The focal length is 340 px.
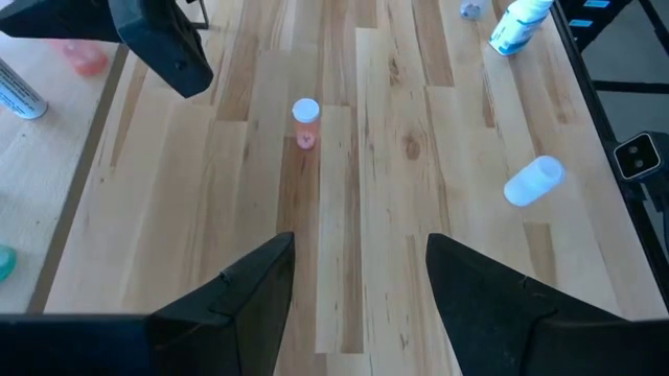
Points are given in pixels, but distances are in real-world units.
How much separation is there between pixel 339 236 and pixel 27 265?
0.240 meters

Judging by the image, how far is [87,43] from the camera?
0.240 m

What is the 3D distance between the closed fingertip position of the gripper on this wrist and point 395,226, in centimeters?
25.7

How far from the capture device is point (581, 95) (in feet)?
1.508

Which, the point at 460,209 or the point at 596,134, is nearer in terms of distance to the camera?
the point at 460,209

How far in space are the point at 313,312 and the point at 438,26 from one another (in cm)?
43.5

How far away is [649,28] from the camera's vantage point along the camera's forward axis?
1.789 m

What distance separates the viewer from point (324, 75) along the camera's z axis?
43.9 centimetres

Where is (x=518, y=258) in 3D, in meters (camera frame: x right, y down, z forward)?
(0.194, 0.072, 0.357)

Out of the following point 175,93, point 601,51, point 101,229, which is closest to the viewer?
point 101,229

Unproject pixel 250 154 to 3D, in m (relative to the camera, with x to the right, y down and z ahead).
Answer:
(-0.097, -0.042, 0.382)

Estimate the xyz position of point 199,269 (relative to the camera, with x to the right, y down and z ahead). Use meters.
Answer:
(-0.133, 0.076, 0.325)

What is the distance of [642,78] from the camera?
163.0cm

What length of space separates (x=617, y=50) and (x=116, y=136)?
2.224 metres

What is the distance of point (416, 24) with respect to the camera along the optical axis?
493 mm

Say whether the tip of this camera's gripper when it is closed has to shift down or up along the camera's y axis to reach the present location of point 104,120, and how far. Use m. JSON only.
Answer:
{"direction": "up", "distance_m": 0.067}

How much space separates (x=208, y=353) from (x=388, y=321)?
299mm

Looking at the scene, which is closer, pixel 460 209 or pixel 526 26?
pixel 460 209

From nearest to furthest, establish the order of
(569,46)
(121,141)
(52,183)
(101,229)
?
1. (52,183)
2. (101,229)
3. (121,141)
4. (569,46)

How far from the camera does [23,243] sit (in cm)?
18.1

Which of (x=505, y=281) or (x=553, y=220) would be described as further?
(x=553, y=220)

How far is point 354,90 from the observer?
0.432 meters

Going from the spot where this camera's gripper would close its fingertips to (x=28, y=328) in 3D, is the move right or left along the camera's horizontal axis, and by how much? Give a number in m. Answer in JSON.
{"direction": "left", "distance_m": 0.041}

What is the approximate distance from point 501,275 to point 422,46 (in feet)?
1.528

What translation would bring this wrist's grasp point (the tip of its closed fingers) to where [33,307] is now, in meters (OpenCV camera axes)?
(-0.166, 0.041, 0.063)

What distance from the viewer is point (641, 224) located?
37.9 cm

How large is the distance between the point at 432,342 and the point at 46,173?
32.5 centimetres
